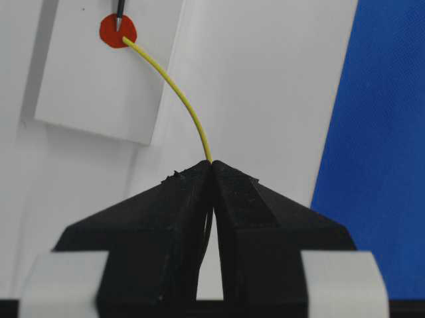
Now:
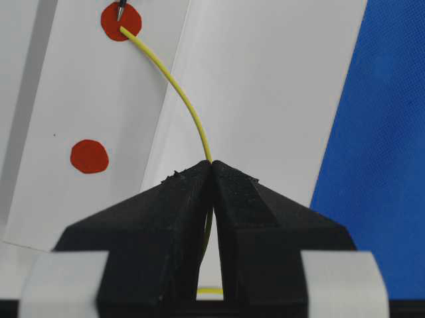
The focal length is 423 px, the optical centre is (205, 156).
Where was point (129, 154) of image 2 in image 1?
[156, 27]
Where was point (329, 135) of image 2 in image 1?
[351, 23]
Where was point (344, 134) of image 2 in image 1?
[366, 22]
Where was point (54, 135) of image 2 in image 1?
[84, 9]
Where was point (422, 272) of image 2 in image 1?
out of view
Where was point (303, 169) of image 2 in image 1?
[327, 56]
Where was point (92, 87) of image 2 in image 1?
out of view
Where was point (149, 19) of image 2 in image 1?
out of view
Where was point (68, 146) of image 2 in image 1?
[97, 19]
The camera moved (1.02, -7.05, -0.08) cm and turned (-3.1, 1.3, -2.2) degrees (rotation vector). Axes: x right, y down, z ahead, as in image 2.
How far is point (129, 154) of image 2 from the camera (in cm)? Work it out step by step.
Same point in image 1: (156, 27)
Lens distortion: small
Corrected for the turn = (156, 27) rotated by (3.1, -1.3, 2.2) degrees = (151, -1)
Disparity in y = -1 - 154 = -155 px
Pixels from centre = -1 - 156 = -157 px
Depth = (focal length · move down - pixels from centre · move ahead) / disparity = (423 · (-7.05) - (-157) · (-0.08)) / (-155) = (-2982.15 - 12.56) / (-155) = -2994.71 / (-155) = 19.3 cm
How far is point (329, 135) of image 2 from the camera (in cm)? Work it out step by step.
Same point in image 1: (351, 23)
Lens distortion: small
Corrected for the turn = (351, 23) rotated by (3.1, -1.3, 2.2) degrees = (348, 4)
Disparity in y = 4 - 135 = -131 px
Pixels from centre = 4 - 156 = -152 px
Depth = (focal length · move down - pixels from centre · move ahead) / disparity = (423 · (-7.05) - (-152) · (-0.08)) / (-131) = (-2982.15 - 12.16) / (-131) = -2994.31 / (-131) = 22.9 cm
